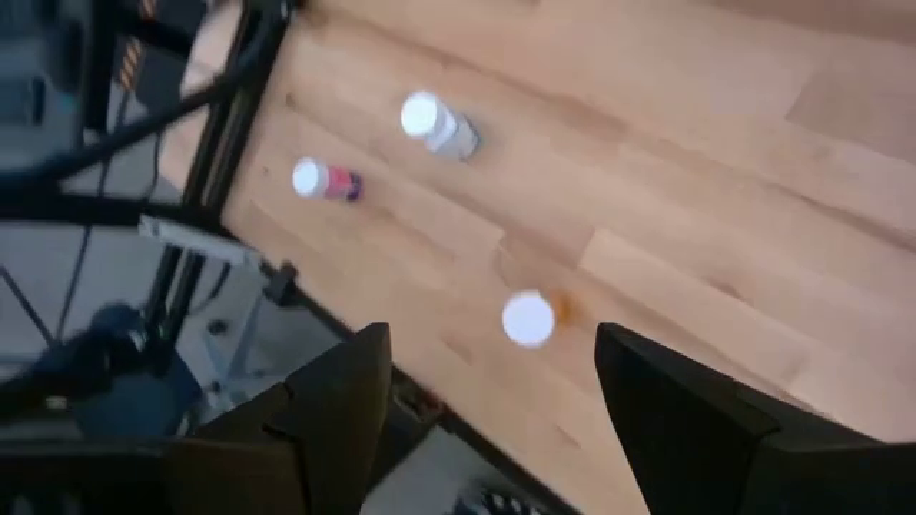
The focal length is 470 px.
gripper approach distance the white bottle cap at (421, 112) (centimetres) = 34.5
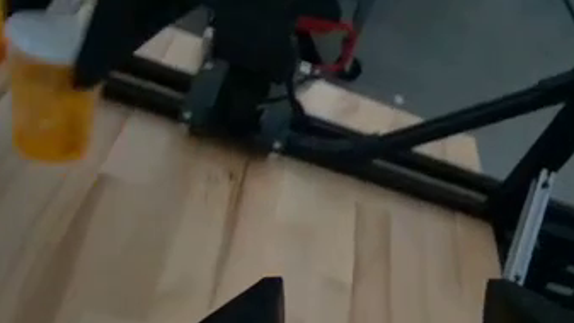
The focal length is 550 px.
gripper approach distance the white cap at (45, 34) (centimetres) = 17.3
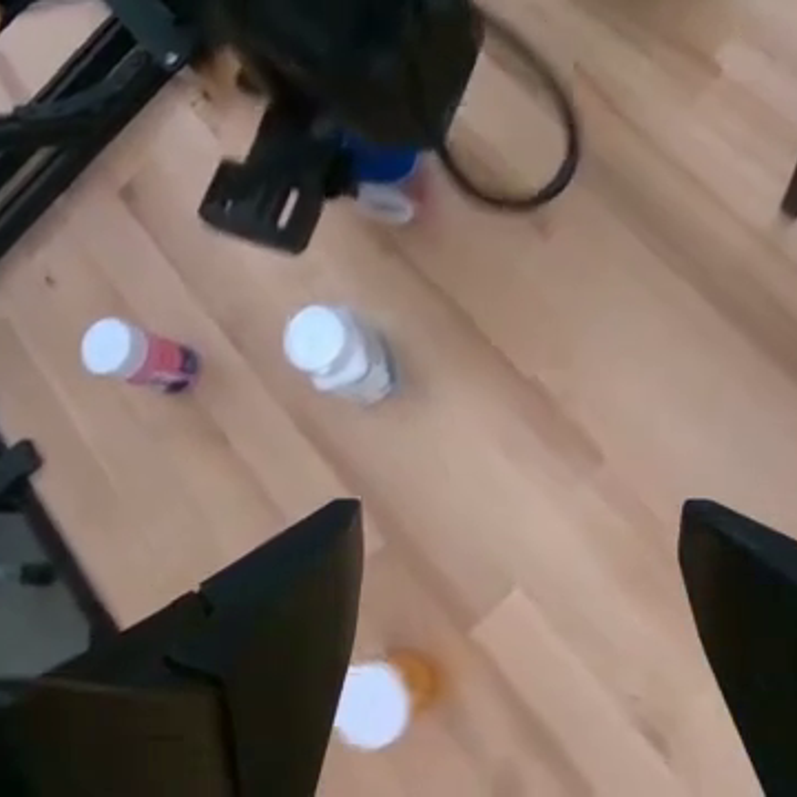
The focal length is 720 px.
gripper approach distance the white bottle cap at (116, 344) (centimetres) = 35.1
